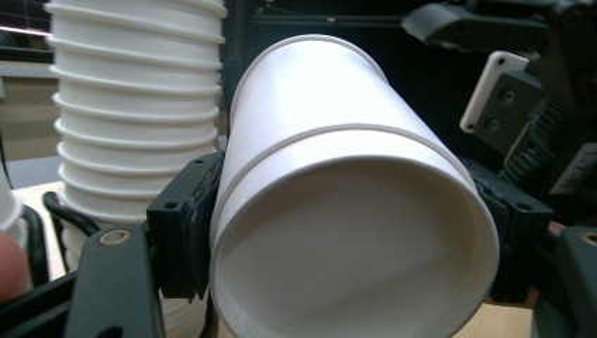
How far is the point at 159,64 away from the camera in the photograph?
0.145 meters

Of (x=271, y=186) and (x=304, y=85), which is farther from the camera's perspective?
(x=304, y=85)

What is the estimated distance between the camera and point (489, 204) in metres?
0.078

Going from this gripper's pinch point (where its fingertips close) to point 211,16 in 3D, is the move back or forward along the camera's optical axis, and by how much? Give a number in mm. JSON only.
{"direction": "forward", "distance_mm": 49}

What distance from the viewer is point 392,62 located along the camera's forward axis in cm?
106.2

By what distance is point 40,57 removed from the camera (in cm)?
99.6

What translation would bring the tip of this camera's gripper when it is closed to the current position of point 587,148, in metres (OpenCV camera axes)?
(0.110, -0.016, 0.012)

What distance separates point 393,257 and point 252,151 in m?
0.045

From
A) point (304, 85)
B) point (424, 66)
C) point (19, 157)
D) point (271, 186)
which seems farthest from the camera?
point (19, 157)

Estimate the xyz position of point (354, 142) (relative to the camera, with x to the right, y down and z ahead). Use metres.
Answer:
(0.012, -0.005, 0.064)

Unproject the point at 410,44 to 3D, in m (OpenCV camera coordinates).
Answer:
(0.374, -0.417, 1.017)

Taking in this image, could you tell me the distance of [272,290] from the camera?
83mm

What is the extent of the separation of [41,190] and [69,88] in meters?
0.393

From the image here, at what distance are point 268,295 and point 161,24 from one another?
128 mm

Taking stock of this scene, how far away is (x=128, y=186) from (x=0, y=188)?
0.156ft

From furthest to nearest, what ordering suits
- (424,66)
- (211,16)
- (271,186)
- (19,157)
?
1. (19,157)
2. (424,66)
3. (211,16)
4. (271,186)

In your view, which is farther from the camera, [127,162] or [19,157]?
[19,157]

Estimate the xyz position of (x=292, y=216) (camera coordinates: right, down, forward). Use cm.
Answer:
(-0.2, 1.1, 7.3)

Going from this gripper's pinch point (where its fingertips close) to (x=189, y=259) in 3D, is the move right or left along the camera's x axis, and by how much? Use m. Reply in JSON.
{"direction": "left", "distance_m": 0.036}

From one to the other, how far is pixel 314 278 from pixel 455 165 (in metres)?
0.045

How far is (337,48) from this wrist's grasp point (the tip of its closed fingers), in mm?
69

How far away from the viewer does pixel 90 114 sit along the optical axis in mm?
144

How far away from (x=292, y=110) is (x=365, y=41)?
3.758ft

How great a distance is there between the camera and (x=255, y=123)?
84 millimetres

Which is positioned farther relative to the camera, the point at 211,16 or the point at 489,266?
the point at 211,16

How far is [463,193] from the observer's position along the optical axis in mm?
67

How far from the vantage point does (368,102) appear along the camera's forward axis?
0.259 ft
